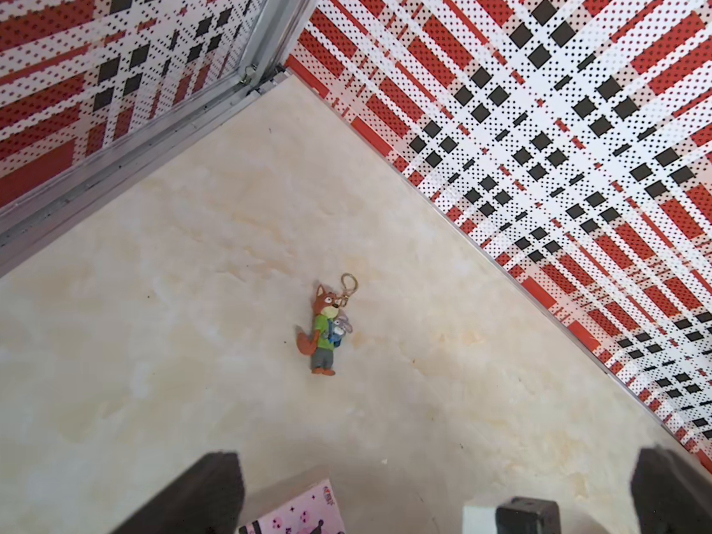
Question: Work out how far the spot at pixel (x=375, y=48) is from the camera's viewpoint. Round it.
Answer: About 54 centimeters.

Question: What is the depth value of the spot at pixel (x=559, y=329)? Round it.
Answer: About 66 centimeters.

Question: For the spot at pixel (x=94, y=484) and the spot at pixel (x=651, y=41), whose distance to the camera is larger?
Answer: The spot at pixel (x=651, y=41).

